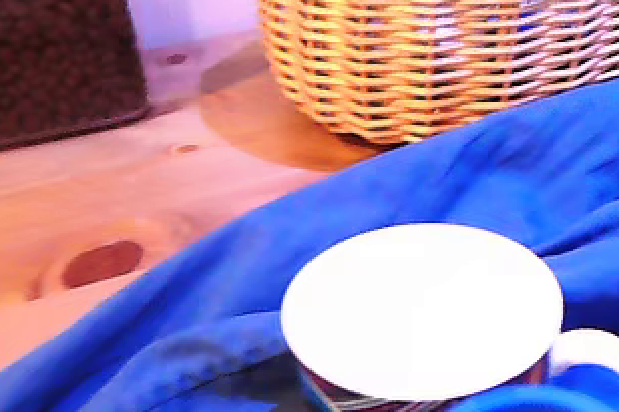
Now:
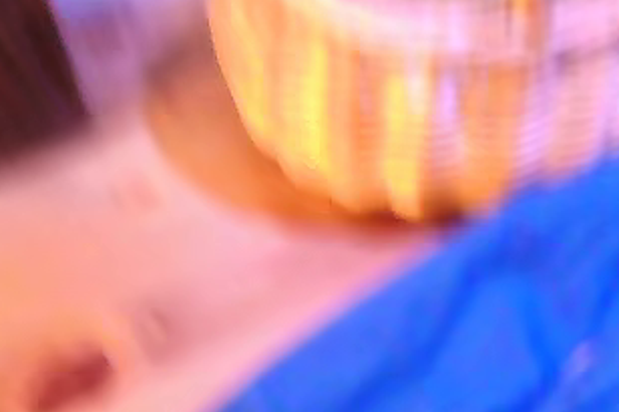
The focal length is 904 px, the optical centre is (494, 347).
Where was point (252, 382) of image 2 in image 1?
[261, 209]
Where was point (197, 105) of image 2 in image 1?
[244, 99]
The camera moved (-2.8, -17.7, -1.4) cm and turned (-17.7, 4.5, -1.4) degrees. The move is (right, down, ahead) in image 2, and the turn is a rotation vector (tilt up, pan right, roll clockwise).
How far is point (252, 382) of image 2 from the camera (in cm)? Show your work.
Same point in image 1: (261, 209)
Lens distortion: small
Without the rotation = (261, 209) rotated by (17.7, -4.5, 1.4) degrees = (161, -117)
Shift in y = -117 - 382 = -499 px
Pixels from centre = -117 - 347 = -464 px
Depth = (focal length * move down - pixels from centre * move ahead) / shift = (904 * (-17.7) - (-464) * (-1.4)) / (-499) = (-16000.8 - 649.6) / (-499) = -16650.4 / (-499) = 33.4 cm
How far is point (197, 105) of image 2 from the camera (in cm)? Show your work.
Same point in image 1: (244, 99)
Lens distortion: small
Without the rotation = (244, 99) rotated by (17.7, -4.5, 1.4) degrees = (131, -263)
Shift in y = -263 - 105 = -368 px
Pixels from centre = -263 - 347 = -610 px
Depth = (focal length * move down - pixels from centre * move ahead) / shift = (904 * (-17.7) - (-610) * (-1.4)) / (-368) = (-16000.8 - 854) / (-368) = -16854.8 / (-368) = 45.8 cm
